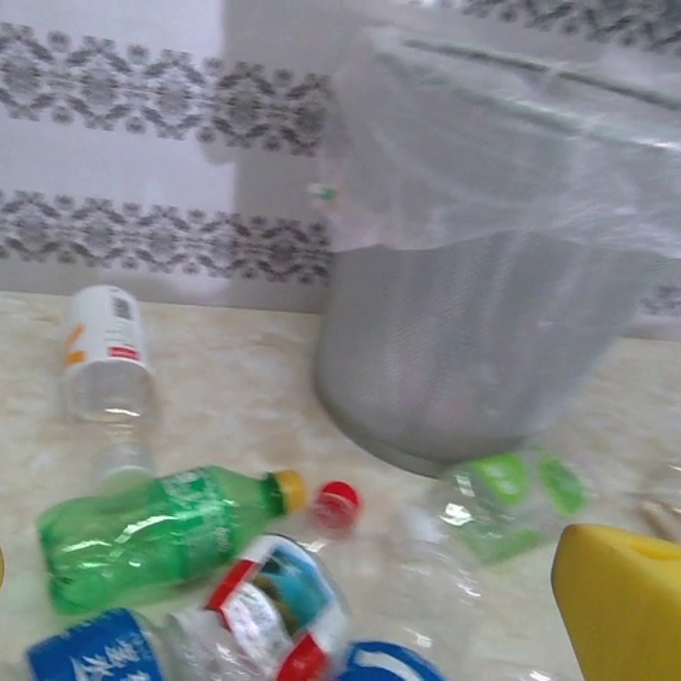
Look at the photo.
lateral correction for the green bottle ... Left
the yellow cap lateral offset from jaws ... 0.9 cm to the right
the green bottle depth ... 30.3 cm
